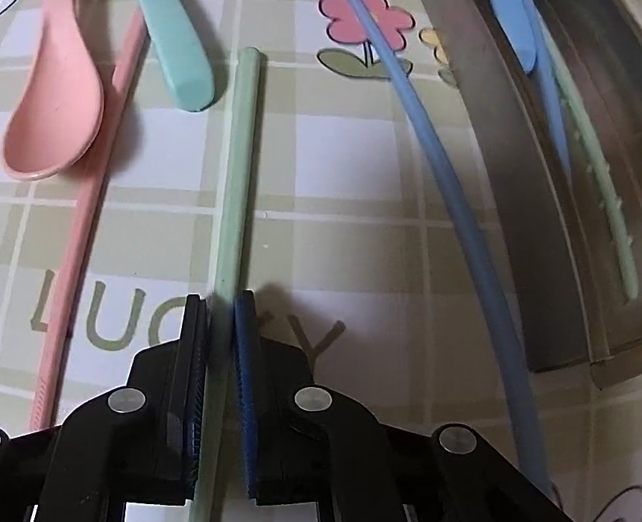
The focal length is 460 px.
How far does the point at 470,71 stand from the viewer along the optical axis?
0.15 metres

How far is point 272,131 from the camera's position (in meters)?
0.15

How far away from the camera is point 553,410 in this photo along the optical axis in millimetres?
134

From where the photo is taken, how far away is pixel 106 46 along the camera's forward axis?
0.15 metres

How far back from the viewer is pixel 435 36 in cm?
17.7

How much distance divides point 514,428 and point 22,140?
183mm

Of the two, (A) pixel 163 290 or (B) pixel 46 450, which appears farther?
(A) pixel 163 290

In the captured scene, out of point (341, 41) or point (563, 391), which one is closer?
point (563, 391)

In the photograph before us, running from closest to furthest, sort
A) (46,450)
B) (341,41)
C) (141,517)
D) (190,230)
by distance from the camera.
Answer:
(46,450), (141,517), (190,230), (341,41)

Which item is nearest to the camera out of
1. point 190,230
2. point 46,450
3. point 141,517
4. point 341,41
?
point 46,450

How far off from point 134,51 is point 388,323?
13.6 cm

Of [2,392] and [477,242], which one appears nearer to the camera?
[2,392]

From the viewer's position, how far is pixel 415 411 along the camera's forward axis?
0.13 m

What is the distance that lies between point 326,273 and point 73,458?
3.63 inches

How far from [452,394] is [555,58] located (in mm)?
152

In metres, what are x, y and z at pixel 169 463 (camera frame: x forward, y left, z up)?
(0.065, 0.022, -0.033)

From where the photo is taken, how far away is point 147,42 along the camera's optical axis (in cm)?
15.7

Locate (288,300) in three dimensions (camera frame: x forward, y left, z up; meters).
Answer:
(0.134, 0.009, -0.011)

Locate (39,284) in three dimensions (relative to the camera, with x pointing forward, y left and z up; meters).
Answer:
(0.124, 0.086, -0.009)

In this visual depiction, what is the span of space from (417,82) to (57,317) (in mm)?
152

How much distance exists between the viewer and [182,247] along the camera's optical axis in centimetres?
13.4

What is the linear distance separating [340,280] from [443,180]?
0.165ft

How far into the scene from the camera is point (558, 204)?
0.11 m
